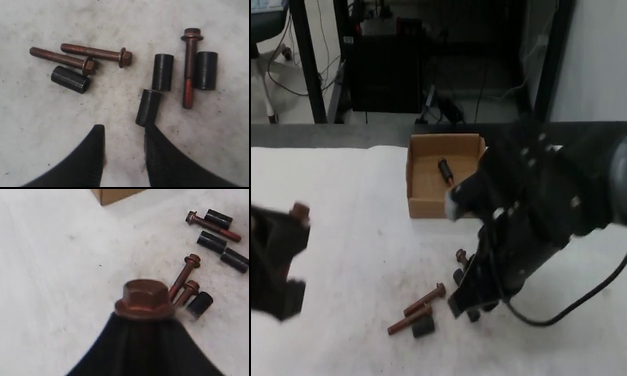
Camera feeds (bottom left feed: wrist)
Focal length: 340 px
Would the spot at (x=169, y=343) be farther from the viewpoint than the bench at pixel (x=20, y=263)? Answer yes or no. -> no
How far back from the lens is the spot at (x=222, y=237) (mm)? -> roughly 432 millimeters
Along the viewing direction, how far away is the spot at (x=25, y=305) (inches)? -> roughly 15.0 inches
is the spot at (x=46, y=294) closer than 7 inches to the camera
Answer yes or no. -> no
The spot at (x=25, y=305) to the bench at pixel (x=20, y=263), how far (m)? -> roughly 0.053 meters
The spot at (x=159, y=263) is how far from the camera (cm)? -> roughly 41.1 centimeters
